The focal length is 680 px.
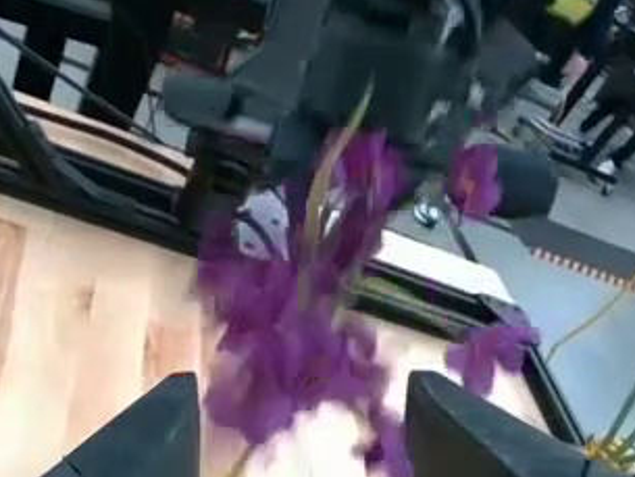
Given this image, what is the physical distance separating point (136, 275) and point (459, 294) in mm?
362

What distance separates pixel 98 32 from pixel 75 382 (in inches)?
20.21

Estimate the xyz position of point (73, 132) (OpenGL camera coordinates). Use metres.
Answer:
(-0.236, 0.103, -0.637)

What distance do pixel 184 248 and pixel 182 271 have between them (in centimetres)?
2.7

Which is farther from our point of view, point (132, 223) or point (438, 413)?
point (132, 223)

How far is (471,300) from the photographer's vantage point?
73.9cm

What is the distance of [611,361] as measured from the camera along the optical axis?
9.483 feet

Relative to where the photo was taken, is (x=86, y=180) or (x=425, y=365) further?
(x=425, y=365)

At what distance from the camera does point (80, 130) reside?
0.646 meters

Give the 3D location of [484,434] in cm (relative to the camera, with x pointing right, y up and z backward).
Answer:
(2.0, -2.3, -8.1)

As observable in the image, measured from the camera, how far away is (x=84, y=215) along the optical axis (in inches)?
21.62

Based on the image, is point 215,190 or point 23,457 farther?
point 215,190

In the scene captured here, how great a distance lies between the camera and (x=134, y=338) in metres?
0.476

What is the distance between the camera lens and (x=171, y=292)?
53.8 centimetres

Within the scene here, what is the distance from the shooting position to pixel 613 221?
4.307 meters

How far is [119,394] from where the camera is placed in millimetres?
428

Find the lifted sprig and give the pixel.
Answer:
(298, 336)
